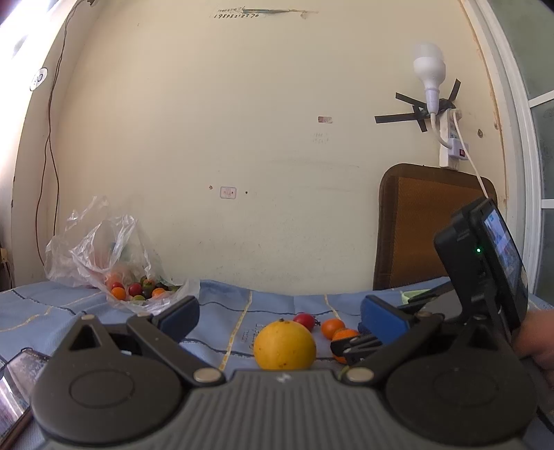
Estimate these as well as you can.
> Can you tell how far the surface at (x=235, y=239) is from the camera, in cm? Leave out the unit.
54.7
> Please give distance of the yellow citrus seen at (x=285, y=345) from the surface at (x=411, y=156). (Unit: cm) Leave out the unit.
51.8
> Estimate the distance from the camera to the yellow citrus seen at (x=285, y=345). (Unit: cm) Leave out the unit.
23.0
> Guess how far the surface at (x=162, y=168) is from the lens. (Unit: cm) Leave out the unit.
53.2
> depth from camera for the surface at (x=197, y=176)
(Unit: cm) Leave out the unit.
53.5
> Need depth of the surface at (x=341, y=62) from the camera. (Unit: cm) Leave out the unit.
51.4
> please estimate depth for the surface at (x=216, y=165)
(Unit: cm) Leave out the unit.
53.3
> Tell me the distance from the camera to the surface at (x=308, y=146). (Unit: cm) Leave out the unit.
53.2
